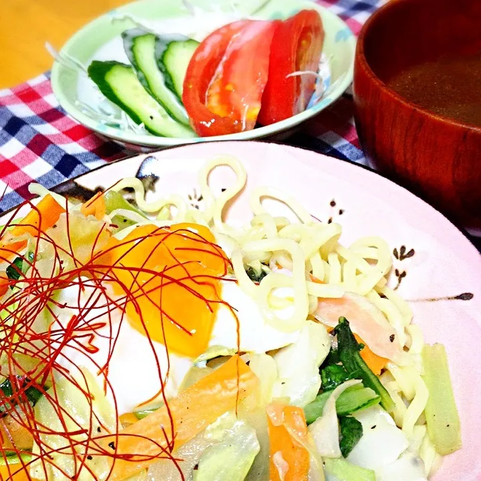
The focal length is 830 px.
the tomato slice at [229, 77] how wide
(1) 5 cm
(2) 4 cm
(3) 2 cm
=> 2
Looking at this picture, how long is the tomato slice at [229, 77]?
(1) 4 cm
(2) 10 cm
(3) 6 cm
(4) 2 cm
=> 3
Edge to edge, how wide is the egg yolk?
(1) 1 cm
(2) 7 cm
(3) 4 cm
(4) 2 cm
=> 3
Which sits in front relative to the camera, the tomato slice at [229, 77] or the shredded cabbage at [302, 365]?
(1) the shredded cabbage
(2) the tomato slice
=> 1
